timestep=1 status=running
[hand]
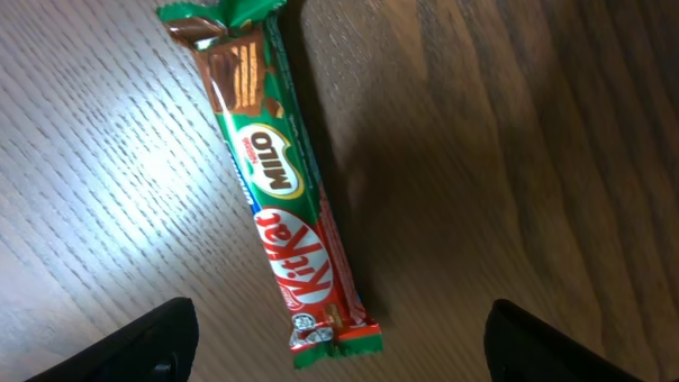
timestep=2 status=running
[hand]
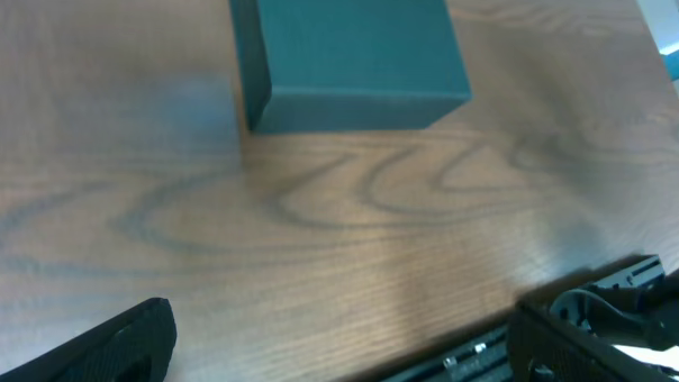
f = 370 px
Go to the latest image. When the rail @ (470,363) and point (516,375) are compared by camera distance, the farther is the rail @ (470,363).
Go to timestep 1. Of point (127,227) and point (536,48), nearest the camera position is point (536,48).
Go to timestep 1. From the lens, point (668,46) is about 0.124 meters away.
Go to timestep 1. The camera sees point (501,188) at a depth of 0.142 meters.
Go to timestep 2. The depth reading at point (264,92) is 0.279 meters.
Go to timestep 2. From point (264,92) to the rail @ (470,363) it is 0.312 meters.
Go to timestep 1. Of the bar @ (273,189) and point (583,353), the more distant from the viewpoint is the bar @ (273,189).
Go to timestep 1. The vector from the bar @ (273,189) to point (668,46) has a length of 0.143 meters.
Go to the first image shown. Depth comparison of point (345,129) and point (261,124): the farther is point (345,129).
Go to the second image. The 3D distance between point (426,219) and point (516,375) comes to 0.308 meters.
